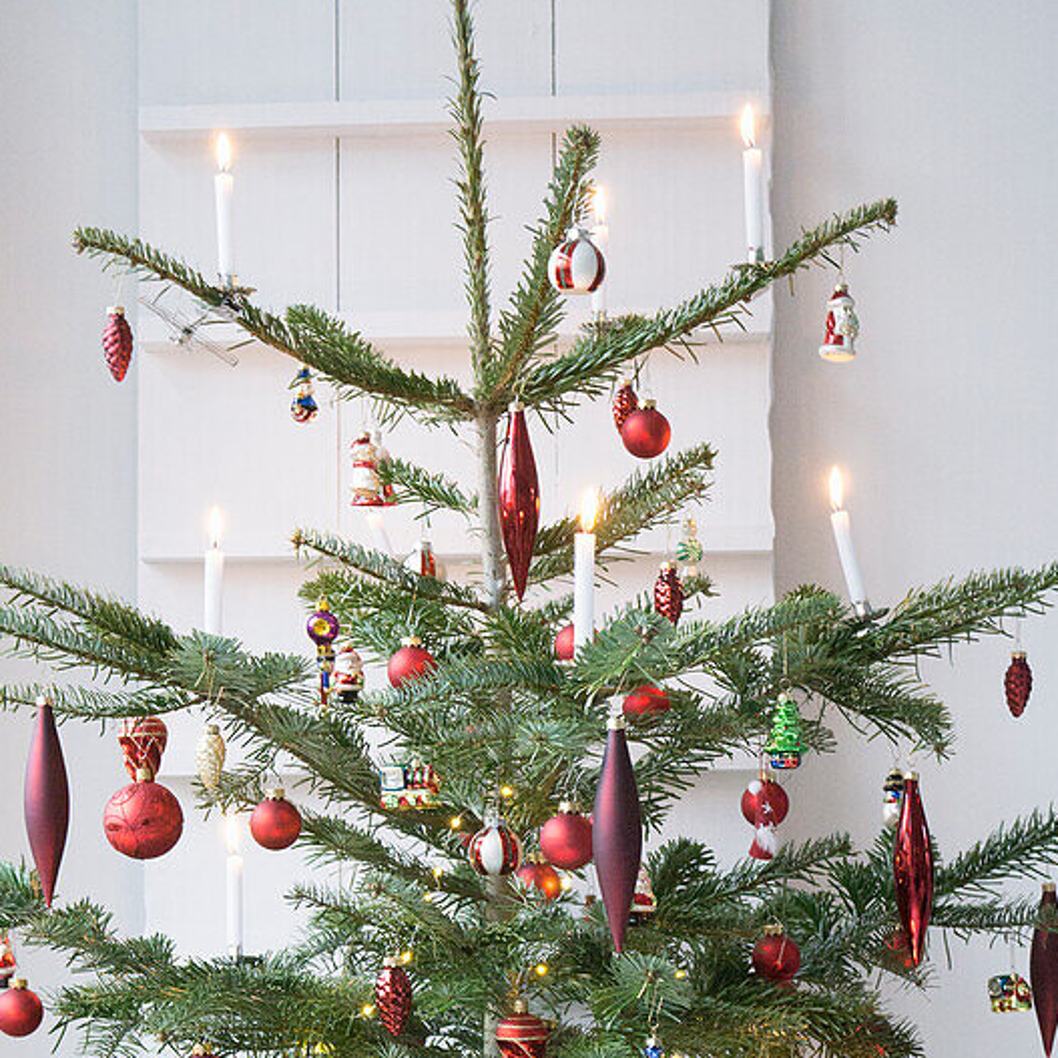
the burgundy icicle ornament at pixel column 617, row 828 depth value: 176 centimetres
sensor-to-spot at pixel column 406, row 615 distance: 198 centimetres
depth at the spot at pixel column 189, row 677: 187 centimetres
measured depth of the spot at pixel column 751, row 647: 197 centimetres
